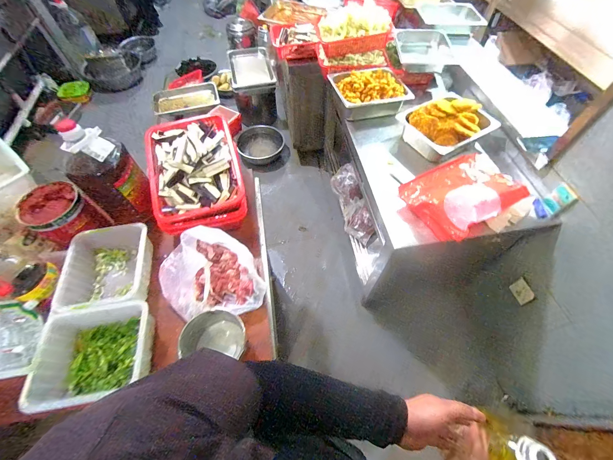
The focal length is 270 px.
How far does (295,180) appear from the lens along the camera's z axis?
7.056 feet

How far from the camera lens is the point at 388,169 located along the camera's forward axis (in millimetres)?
1069

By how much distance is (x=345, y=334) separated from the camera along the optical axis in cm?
164.8

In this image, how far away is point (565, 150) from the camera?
0.906 m

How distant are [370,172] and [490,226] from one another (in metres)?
0.453

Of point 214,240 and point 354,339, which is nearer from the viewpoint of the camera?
point 214,240

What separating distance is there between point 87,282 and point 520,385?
1.708 meters

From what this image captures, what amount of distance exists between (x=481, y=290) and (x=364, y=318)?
2.111 feet

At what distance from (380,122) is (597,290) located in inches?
40.79

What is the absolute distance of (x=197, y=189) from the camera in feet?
2.580

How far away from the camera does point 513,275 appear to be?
1191mm

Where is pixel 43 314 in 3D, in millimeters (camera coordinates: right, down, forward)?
(-696, 224, 718)

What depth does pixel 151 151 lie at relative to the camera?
86.4 cm

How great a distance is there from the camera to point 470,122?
1.084 m

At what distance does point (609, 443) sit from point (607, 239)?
0.619m

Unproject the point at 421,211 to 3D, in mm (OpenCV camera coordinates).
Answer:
(398, -65, 935)

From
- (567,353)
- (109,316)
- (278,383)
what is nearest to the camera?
(278,383)

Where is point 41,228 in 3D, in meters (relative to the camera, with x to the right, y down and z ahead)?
(-0.706, -0.003, 0.724)

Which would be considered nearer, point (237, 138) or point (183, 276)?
point (183, 276)

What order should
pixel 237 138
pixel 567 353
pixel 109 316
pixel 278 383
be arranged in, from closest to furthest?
pixel 278 383, pixel 109 316, pixel 567 353, pixel 237 138

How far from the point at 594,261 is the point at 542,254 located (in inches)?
6.46

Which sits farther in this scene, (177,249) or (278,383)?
(177,249)

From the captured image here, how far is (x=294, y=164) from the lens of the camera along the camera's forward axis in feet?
7.410
